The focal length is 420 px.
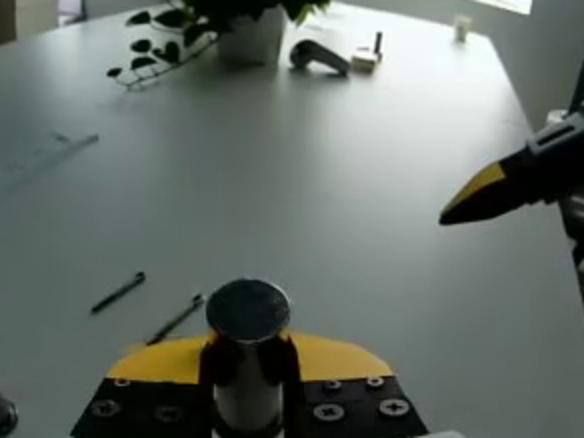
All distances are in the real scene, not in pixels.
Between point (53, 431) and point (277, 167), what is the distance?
35.5cm

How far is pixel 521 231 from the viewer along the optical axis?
42.1cm

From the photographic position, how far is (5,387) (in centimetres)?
20.6

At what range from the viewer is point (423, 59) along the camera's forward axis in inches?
39.83

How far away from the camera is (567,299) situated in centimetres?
33.7

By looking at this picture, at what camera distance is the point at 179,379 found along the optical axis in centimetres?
8.7

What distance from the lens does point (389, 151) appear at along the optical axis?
54.2 cm

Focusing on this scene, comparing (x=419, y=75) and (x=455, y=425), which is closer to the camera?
(x=455, y=425)

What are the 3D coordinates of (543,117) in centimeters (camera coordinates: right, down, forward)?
(146.7, -51.7, 208.2)

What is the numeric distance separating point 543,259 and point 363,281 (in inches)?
8.17

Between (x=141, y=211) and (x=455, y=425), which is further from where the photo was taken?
(x=141, y=211)

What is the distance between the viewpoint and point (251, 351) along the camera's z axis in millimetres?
94

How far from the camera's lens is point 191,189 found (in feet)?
1.37

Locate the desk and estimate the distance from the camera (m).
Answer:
(371, 183), 0.467 m

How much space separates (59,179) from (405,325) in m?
0.36

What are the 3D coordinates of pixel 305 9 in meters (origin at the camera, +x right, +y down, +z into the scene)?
(0.030, -0.367, 0.681)

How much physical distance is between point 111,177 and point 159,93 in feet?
0.85

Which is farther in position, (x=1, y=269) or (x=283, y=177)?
(x=283, y=177)
